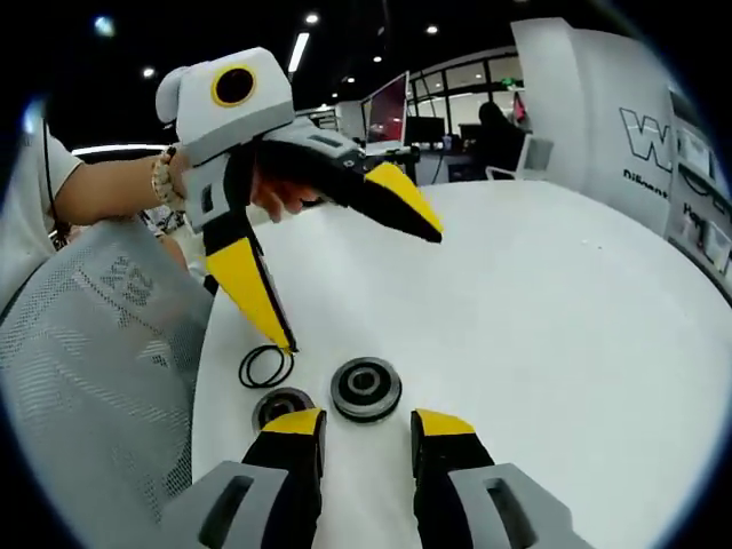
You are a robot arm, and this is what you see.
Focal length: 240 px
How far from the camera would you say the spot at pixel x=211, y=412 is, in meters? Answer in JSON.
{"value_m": 0.140}
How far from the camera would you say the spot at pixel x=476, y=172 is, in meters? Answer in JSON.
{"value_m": 1.620}
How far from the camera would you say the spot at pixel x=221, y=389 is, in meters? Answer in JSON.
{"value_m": 0.158}
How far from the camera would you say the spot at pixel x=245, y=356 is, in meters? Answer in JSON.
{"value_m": 0.188}
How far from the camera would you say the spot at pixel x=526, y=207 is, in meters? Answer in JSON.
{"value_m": 0.436}
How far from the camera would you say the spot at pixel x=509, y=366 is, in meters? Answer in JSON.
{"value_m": 0.148}
